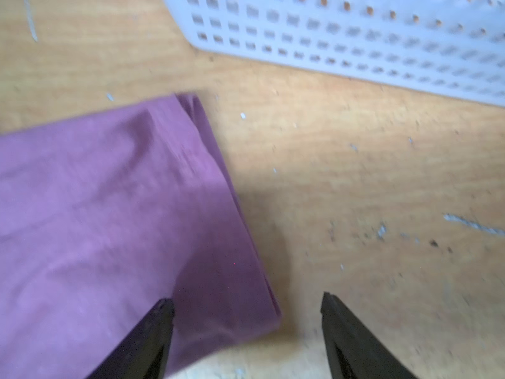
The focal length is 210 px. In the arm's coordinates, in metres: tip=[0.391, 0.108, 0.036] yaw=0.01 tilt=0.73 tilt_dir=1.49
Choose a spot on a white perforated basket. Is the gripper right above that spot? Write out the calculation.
White perforated basket: pixel (462, 49)
Going straight down, the gripper lands at: (237, 296)
Offset right in the image ~ 0.114 m
Offset up in the image ~ 0.119 m
Image right, in the arm's axes = (cos(yaw), sin(yaw)) = (cos(0.01), sin(0.01)) = (1.000, 0.010)
Image up, in the arm's axes = (-sin(yaw), cos(yaw)) = (-0.010, 1.000)
Move = offset right * image right + offset up * image up = 0.114 * (1.000, 0.010) + 0.119 * (-0.010, 1.000) = (0.113, 0.120) m
Target = tip + move = (0.391, 0.108) + (0.113, 0.120) = (0.504, 0.228) m
Length of the move = sqrt(0.113**2 + 0.120**2) = 0.165 m
Lined up (within 0.02 m)? 0.165 >= 0.02, so no
